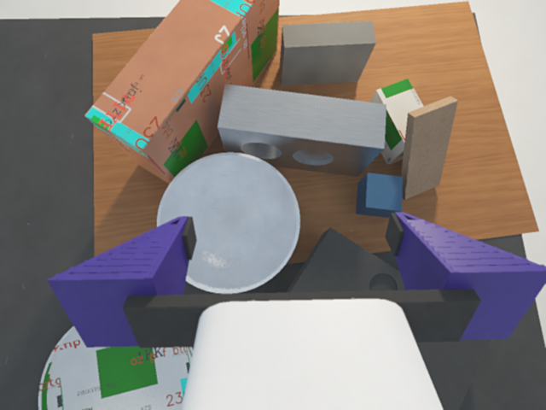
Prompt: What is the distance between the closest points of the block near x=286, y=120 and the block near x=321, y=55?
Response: 6.5 centimeters.

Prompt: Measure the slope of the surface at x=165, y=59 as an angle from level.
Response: 0 degrees.

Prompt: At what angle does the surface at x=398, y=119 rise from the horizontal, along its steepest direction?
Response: 1 degree.

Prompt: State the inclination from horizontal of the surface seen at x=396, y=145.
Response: 90 degrees.

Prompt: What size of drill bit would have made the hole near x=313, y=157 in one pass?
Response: 4.6 centimeters.

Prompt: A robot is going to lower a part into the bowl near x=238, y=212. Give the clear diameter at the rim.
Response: 14.6 centimeters.

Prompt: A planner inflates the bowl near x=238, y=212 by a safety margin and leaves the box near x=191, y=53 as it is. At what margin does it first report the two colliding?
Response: 0.4 centimeters.

